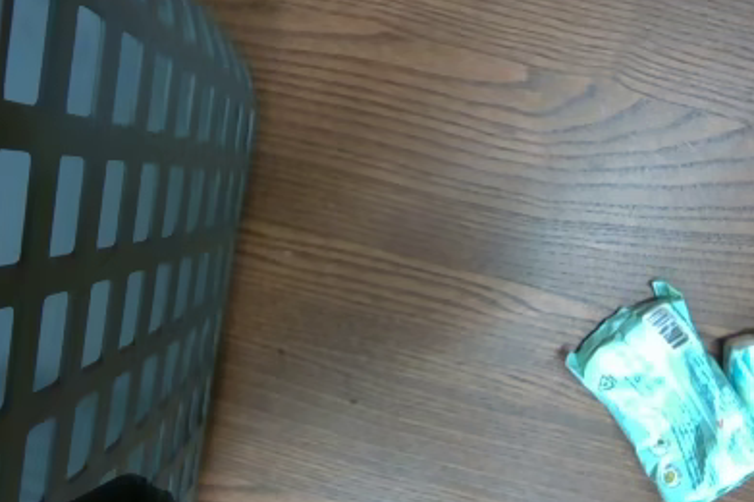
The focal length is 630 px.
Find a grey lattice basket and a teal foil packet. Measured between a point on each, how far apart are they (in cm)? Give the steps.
Grey lattice basket: pixel (116, 111), depth ~ 17.4 cm
Teal foil packet: pixel (643, 365), depth ~ 35.7 cm
Gap in the image plane ~ 21.9 cm
Depth gap = 35.7 - 17.4 = 18.3 cm
Distance = sqrt(gap in the image plane**2 + depth gap**2) = sqrt(21.9**2 + 18.3**2) = 28.5 cm
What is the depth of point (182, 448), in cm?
32.0
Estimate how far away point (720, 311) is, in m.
0.376
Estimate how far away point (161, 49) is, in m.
0.199
